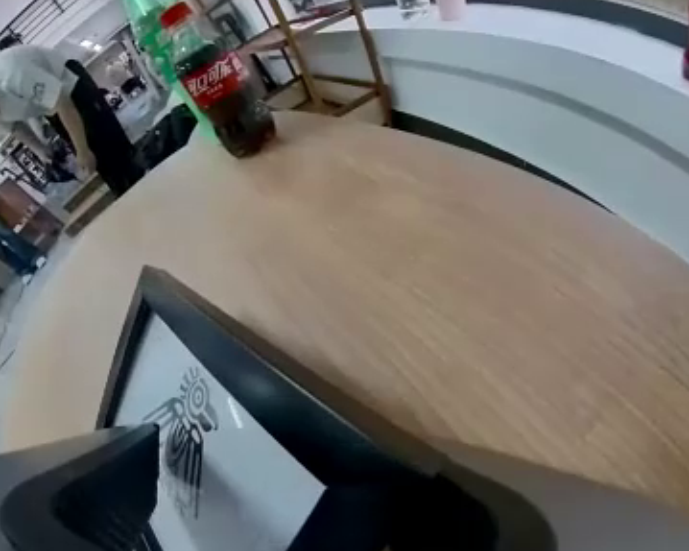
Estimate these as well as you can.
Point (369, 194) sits 20 cm from the camera.
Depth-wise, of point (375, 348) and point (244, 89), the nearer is point (375, 348).
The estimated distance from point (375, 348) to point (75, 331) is 29 cm.
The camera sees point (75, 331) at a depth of 21 cm.
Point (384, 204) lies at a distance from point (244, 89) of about 18 cm.
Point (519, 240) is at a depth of 15 cm.
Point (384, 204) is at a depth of 19 cm.
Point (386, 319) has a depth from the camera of 14 cm.
